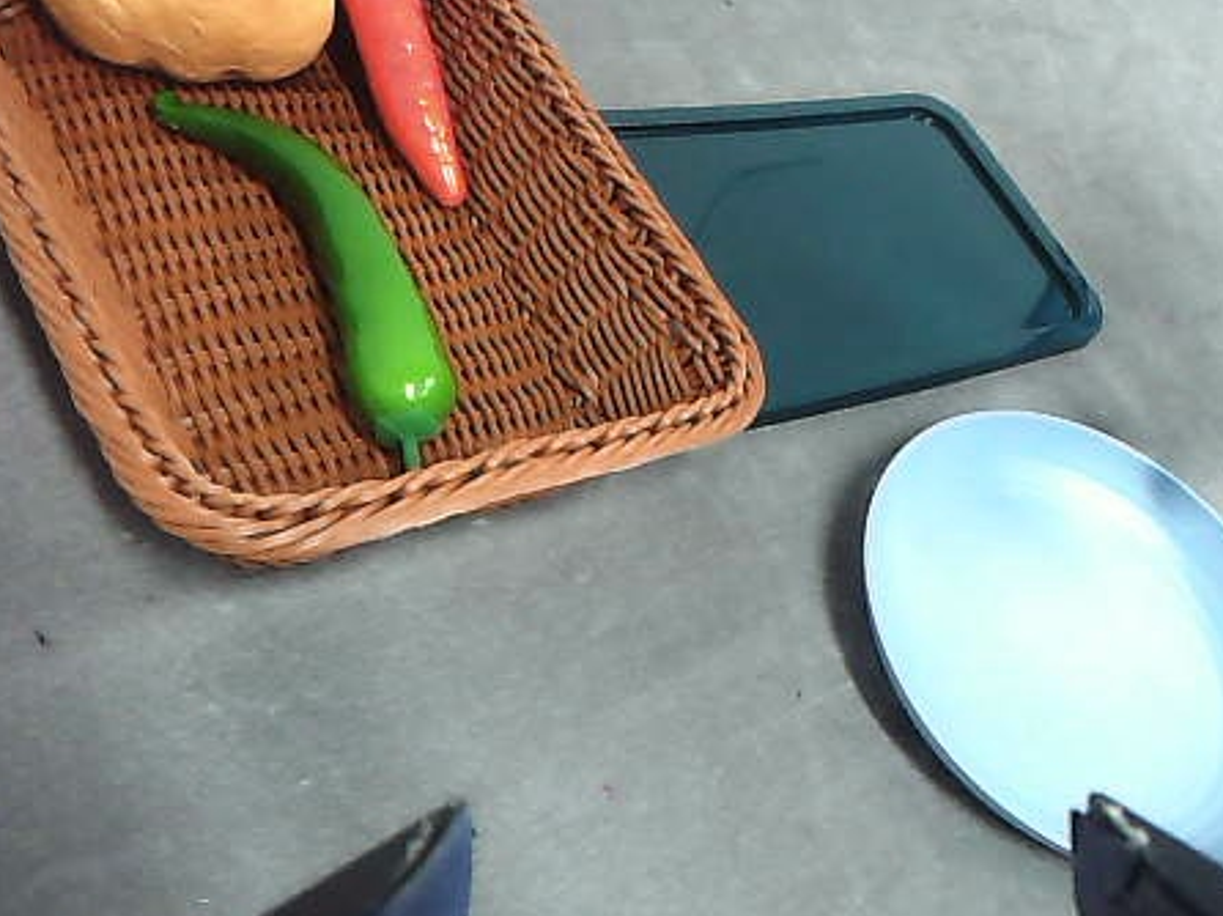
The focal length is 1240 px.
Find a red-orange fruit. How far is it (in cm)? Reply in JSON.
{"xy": [404, 53], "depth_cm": 44.0}
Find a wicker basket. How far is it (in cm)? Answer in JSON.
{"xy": [154, 464], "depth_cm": 30.2}
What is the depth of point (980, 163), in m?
0.625
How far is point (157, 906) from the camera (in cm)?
30.8
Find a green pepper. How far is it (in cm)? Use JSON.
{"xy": [346, 256], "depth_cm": 39.2}
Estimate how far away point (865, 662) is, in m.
0.439
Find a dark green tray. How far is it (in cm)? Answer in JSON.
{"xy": [837, 245], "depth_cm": 55.1}
